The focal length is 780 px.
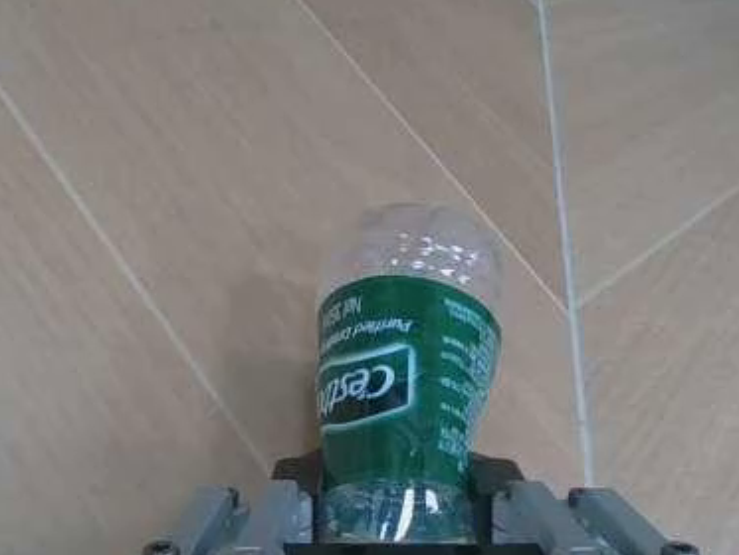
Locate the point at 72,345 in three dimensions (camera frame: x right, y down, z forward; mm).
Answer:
(-90, 21, 232)

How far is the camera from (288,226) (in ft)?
0.942

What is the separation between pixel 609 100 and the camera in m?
0.412

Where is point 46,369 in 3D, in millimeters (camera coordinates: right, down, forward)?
(-95, 27, 225)

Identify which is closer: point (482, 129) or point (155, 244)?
point (155, 244)

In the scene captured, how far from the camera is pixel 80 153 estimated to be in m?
0.267

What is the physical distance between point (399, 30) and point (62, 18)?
6.04 inches

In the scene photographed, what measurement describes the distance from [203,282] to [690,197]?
0.259 m

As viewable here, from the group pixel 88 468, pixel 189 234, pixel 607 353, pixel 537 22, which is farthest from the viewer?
pixel 537 22

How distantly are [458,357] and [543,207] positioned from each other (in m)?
0.185

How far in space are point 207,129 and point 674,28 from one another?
32.1cm

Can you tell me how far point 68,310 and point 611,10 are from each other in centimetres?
36.4

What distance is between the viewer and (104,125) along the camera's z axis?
27.6cm

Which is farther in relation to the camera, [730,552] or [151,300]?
[730,552]

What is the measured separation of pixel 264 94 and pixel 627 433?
196 mm

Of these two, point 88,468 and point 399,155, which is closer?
point 88,468

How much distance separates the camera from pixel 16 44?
27.9 cm

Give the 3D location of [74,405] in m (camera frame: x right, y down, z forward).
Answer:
(-0.086, 0.037, 0.223)

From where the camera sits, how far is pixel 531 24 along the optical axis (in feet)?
1.372

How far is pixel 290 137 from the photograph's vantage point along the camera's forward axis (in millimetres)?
310

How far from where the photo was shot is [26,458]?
210 mm

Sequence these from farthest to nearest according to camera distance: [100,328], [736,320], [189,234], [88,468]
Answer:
[736,320], [189,234], [100,328], [88,468]

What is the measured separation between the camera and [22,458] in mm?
210
